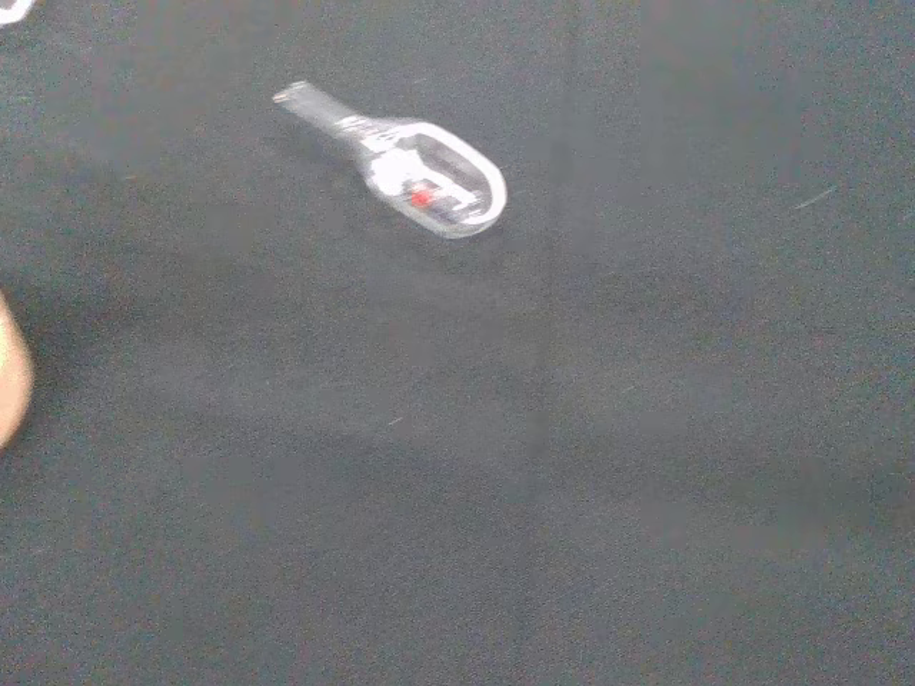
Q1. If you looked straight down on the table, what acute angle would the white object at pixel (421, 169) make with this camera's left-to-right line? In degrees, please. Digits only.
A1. 30

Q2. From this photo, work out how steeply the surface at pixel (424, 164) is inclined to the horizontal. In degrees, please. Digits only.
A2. 16

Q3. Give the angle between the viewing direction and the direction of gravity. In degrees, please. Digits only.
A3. 33

